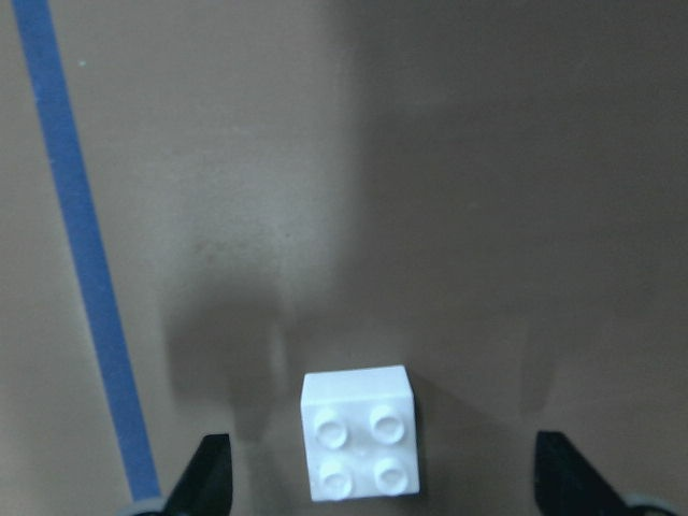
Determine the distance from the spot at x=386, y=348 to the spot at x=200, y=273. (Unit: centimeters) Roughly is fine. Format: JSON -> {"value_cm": 6}
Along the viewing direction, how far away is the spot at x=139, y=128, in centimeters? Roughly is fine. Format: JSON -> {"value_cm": 14}
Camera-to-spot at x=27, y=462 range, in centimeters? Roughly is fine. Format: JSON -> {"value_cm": 16}
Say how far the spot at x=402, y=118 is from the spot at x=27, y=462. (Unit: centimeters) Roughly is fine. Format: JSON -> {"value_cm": 16}
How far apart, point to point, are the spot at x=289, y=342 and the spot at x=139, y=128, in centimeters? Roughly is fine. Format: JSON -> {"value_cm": 8}
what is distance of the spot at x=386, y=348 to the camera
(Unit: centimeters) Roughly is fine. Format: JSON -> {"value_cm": 16}
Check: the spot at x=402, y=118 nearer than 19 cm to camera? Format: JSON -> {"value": true}
